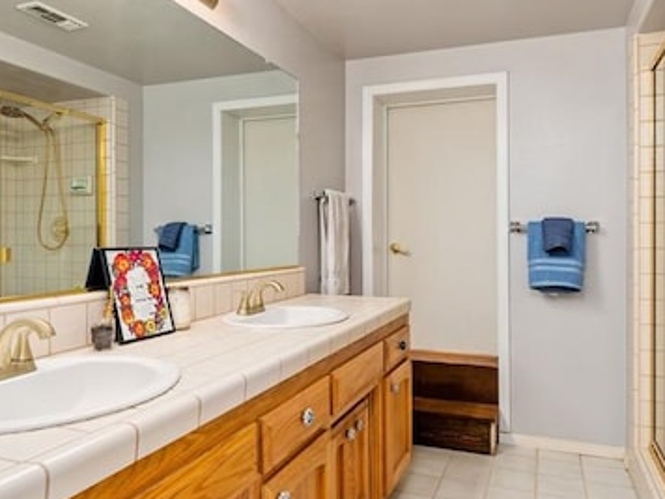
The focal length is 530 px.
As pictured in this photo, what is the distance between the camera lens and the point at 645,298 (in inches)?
91.5

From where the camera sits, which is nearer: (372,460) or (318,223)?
(372,460)

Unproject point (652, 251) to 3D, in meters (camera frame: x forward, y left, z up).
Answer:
(2.32, -1.42, -0.01)

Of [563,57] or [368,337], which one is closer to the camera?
[368,337]

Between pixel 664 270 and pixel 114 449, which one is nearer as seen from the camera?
pixel 114 449

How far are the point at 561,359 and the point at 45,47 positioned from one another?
255 cm

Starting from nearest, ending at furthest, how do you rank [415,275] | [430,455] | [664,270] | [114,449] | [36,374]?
[114,449] < [36,374] < [664,270] < [430,455] < [415,275]

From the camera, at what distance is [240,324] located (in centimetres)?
166

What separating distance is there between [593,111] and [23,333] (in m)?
2.61

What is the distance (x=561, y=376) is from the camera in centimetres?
269

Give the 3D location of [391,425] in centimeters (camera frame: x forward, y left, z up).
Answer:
(203, -23, -67)

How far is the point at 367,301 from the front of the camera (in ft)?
7.30

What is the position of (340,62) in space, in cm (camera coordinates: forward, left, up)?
(302, -5, 107)

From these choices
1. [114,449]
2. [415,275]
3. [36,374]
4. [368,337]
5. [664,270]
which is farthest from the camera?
[415,275]

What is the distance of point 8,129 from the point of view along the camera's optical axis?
118cm

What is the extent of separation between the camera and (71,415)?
0.79m

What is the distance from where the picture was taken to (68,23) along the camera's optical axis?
1332 millimetres

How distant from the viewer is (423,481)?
7.79 ft

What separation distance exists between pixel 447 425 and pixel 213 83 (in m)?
1.97

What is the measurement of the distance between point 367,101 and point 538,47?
3.09 feet

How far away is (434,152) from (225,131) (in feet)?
5.14

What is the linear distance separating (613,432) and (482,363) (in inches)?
27.3

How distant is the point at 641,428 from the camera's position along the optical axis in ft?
7.76
